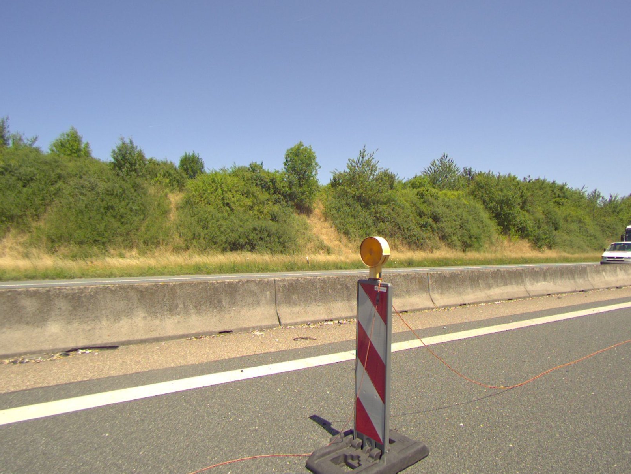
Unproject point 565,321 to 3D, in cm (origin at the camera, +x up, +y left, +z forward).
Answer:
(-153, -471, 754)

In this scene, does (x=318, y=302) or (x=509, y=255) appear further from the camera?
(x=509, y=255)

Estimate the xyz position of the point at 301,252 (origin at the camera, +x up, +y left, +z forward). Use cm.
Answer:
(-109, 103, 2804)

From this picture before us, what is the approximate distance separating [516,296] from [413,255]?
2340 centimetres

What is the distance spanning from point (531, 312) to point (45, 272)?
2042 cm

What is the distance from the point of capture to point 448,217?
4504 centimetres

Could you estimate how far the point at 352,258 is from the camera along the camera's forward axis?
2992 cm

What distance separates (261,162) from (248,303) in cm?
3049

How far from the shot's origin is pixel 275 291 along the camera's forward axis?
6.86 m

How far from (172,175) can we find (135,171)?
21.7ft

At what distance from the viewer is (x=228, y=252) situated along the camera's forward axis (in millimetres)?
27008

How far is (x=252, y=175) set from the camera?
34.5 m

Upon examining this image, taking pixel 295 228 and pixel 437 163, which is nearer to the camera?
pixel 295 228

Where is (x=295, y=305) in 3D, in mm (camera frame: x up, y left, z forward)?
(-1190, 356, 6969)

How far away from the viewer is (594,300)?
10199 millimetres

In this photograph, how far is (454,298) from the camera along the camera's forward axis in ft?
30.8

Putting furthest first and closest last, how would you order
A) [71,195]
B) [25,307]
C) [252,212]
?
1. [252,212]
2. [71,195]
3. [25,307]

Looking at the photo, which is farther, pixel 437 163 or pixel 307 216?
pixel 437 163

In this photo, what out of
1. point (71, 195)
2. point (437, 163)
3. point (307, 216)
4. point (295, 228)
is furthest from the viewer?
point (437, 163)

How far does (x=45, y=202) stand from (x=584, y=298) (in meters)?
28.8

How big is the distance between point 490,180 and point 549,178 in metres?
34.2

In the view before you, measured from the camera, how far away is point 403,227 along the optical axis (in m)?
40.1

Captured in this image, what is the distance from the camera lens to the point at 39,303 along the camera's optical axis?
4.85 m
